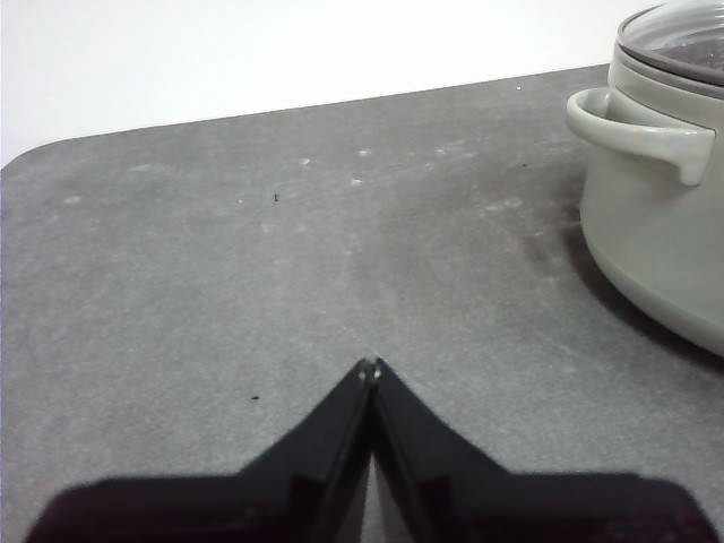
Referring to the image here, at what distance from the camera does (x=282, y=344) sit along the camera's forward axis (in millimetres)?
306

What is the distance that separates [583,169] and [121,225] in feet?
1.364

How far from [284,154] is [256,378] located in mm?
345

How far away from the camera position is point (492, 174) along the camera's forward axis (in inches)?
18.59

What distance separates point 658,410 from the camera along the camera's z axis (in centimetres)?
24.1

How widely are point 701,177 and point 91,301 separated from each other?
37.1cm

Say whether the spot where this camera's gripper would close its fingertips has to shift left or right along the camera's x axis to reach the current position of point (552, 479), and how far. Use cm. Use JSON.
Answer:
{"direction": "right", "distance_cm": 2.0}

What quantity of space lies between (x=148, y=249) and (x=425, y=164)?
26.5 cm

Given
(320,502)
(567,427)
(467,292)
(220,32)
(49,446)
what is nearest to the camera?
(320,502)

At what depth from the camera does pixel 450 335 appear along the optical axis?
29.7 centimetres

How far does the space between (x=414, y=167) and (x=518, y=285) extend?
212 mm

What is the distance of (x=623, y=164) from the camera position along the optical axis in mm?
252

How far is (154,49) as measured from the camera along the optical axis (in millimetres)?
660

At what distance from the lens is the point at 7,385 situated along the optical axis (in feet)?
0.987

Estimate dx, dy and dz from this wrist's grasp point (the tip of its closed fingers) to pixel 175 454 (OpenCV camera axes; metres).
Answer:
(-0.093, 0.061, 0.115)

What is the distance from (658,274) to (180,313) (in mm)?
282

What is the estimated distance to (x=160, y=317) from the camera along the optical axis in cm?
34.0

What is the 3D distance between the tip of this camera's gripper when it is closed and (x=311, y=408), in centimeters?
14.0

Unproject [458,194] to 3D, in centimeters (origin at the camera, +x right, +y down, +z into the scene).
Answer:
(7.7, -6.8, 44.6)

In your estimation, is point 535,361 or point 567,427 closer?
point 567,427

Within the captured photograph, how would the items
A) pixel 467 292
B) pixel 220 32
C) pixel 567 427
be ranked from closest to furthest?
pixel 567 427 < pixel 467 292 < pixel 220 32

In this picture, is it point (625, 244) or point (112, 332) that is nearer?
point (625, 244)

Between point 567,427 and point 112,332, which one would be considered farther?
point 112,332

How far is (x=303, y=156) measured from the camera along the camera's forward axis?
0.558m

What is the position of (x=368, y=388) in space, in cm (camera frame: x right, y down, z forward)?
(-0.1, 2.5, 11.2)

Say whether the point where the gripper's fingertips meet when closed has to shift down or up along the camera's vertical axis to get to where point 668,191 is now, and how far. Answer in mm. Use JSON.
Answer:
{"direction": "up", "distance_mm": 63}

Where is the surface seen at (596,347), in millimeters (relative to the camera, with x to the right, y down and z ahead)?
(122, 41, 278)
